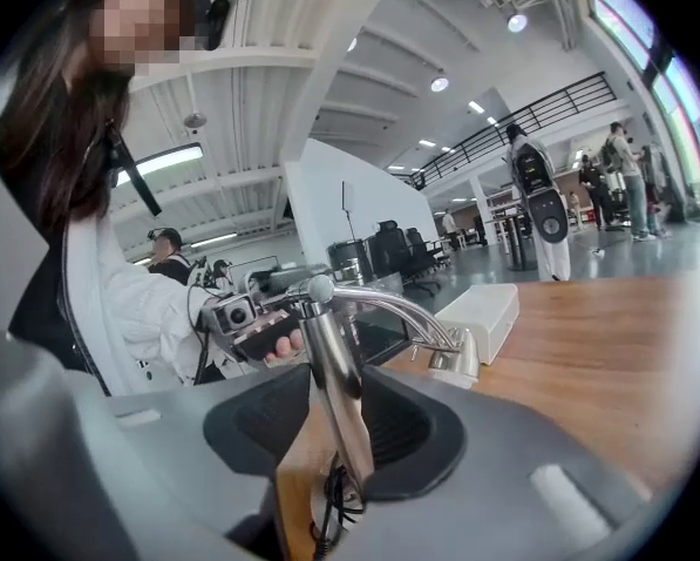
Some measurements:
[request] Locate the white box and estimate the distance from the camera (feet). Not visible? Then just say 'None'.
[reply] <484, 317>, 1.1 feet
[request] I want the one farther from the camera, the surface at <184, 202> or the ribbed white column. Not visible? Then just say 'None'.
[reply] None
